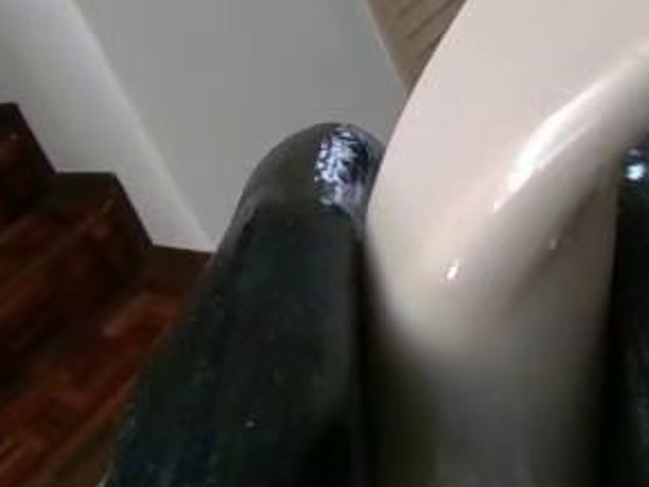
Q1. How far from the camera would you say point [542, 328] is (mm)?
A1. 64 mm

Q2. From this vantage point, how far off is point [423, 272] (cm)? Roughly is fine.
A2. 6 cm

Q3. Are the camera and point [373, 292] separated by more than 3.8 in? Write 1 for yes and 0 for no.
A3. 0

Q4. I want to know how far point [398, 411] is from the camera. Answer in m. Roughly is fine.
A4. 0.07 m

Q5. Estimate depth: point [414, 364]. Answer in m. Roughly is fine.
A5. 0.07 m

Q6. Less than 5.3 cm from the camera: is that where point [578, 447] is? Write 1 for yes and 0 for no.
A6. 0

